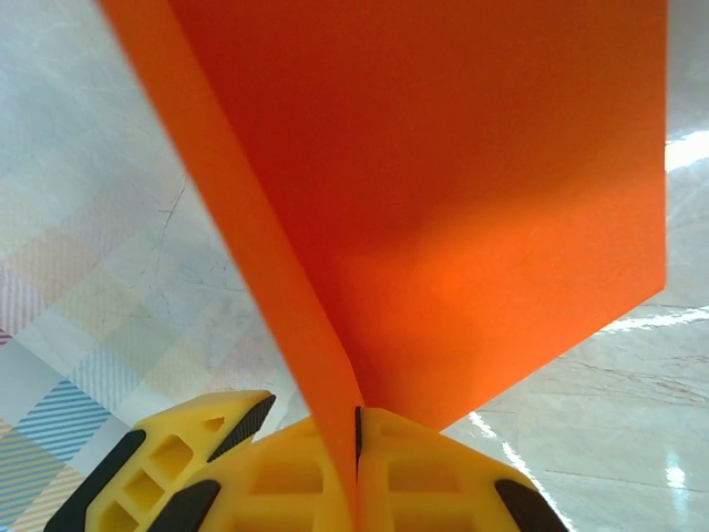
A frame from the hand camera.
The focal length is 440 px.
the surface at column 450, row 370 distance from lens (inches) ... 5
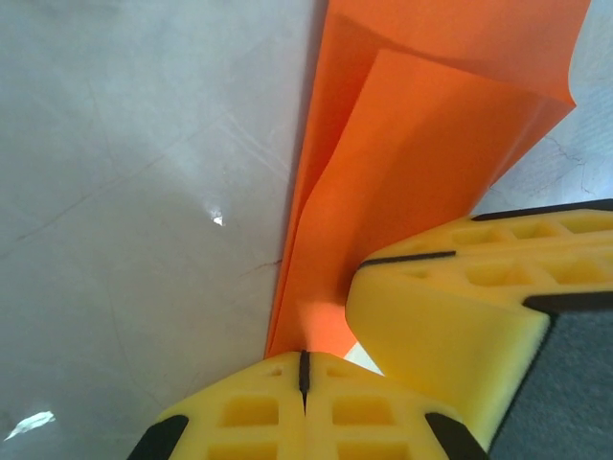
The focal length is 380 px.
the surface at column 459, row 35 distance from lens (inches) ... 3
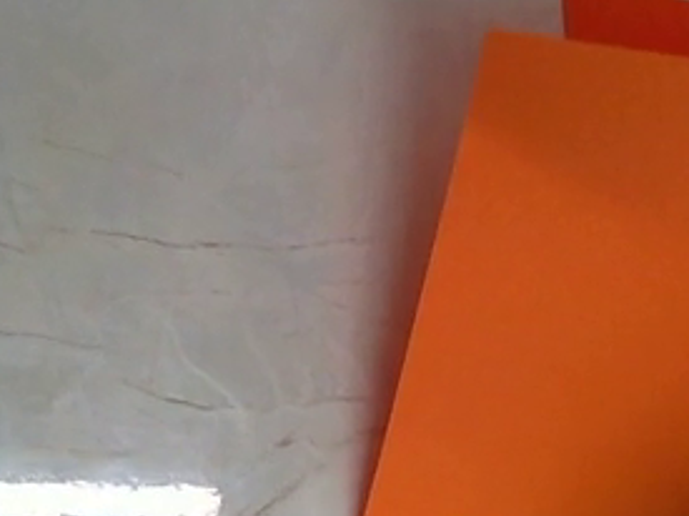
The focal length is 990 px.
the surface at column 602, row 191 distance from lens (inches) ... 5
